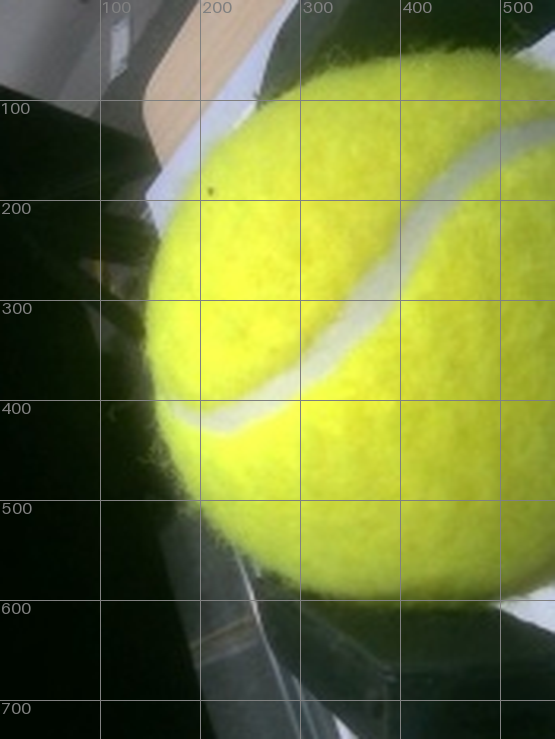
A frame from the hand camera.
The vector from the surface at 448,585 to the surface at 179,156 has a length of 40.6 cm.
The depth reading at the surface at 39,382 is 126.9 cm.
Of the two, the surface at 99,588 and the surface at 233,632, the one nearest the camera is the surface at 99,588.
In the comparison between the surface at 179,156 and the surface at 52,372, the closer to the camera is the surface at 179,156.
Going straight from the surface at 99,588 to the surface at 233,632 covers 32.1 cm.
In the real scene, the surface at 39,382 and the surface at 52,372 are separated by 4.2 cm, point to point.
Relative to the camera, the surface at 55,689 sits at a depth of 97.7 cm.
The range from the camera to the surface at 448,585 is 7.4 cm.
